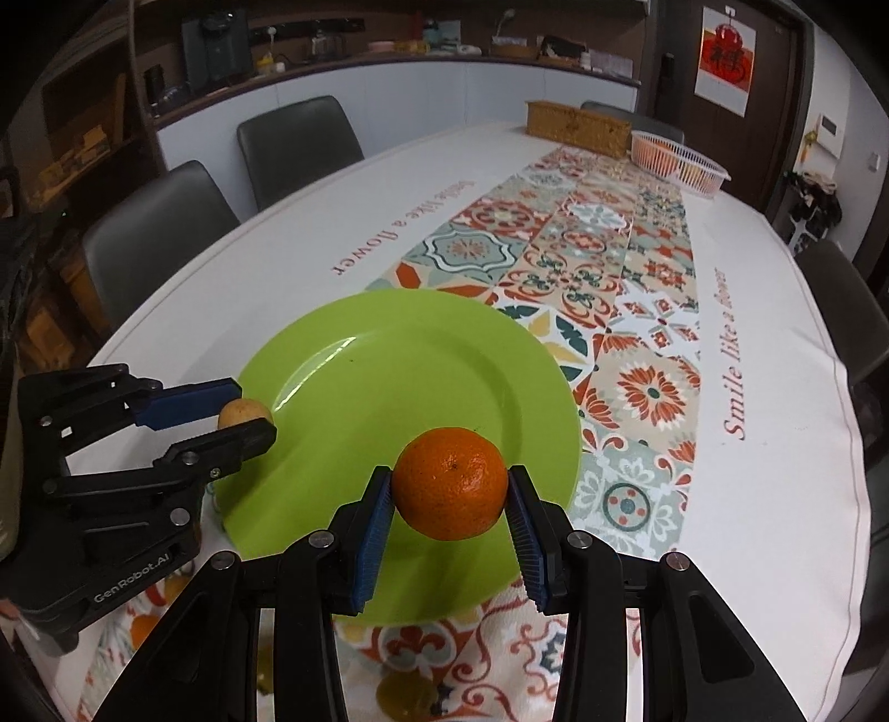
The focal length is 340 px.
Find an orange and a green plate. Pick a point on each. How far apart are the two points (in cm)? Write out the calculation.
Orange: at (449, 477), depth ~ 10.6 cm
Green plate: at (375, 369), depth ~ 22.3 cm
Offset across the image ~ 6.2 cm
Depth offset = 22.3 - 10.6 = 11.7 cm
Total distance = sqrt(offset across the image**2 + depth offset**2) = sqrt(6.2**2 + 11.7**2) = 13.2 cm
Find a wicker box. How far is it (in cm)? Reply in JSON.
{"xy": [554, 121], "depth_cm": 61.7}
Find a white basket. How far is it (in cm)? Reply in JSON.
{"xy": [668, 159], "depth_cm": 49.6}
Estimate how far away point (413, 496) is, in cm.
10.8
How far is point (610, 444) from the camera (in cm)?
19.4
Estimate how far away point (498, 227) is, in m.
0.35
